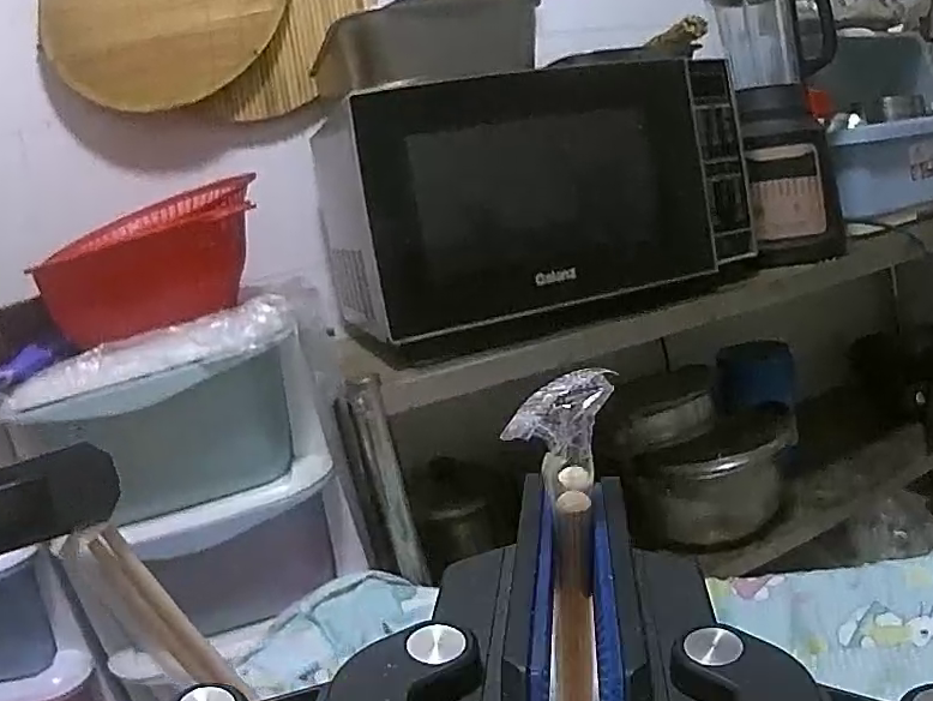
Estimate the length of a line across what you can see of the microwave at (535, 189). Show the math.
Real span ≈ 28.1 cm
Edges: (515, 72), (559, 330)
Apparent span = √((559 − 515)² + (330 − 72)²) = 262 px
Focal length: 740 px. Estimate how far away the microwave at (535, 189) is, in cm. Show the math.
Distance = focal length × real span ÷ apparent span = 740 × 28.1 ÷ 262 = 79.4 cm
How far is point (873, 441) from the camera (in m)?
1.175
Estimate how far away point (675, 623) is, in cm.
8.6
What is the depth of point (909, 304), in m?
1.480
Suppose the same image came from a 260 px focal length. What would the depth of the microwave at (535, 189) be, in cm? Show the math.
Distance = focal length × real span ÷ apparent span = 260 × 28.1 ÷ 262 = 27.9 cm
